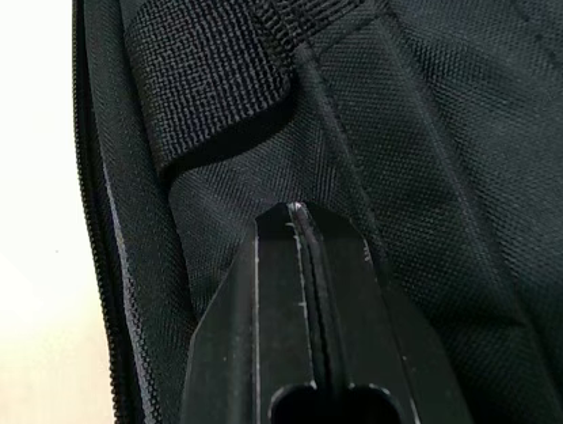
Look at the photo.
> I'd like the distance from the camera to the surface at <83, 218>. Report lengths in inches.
4.8 inches
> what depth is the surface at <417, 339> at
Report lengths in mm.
66 millimetres
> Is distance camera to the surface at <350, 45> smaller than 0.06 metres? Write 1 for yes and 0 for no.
0
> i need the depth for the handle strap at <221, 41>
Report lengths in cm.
10.8 centimetres
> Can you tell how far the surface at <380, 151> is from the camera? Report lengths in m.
0.093 metres
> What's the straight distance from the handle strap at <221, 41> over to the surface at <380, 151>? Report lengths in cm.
4.1 centimetres
